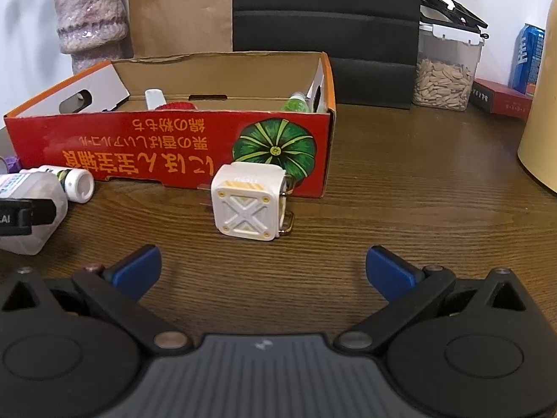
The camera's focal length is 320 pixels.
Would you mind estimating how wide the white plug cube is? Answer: 0.046m
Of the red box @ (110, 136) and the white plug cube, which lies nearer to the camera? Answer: the white plug cube
